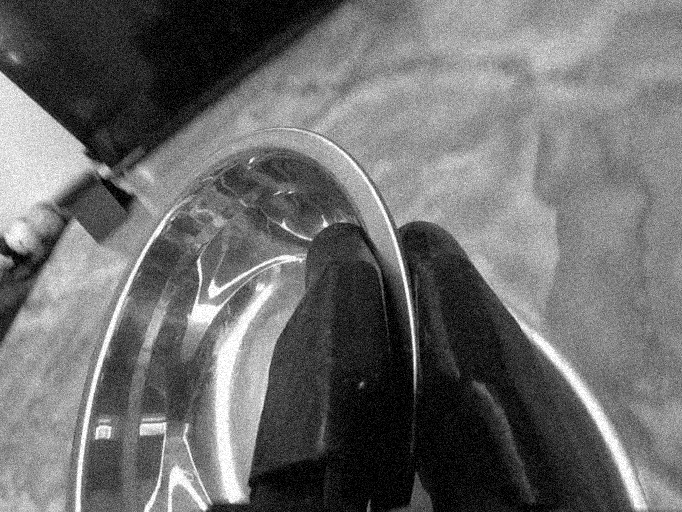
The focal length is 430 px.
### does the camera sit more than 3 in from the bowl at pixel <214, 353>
Yes.

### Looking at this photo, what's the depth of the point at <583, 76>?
Around 10.3 in.

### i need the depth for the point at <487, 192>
Close to 9.6 in.

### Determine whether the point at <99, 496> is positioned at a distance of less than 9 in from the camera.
Yes.

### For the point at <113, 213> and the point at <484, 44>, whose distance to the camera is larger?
The point at <113, 213> is the more distant one.

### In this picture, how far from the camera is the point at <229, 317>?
Around 6.6 in.

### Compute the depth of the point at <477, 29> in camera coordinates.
It's about 14.6 in away.

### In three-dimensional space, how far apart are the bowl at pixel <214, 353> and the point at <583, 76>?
They're about 10.5 in apart.

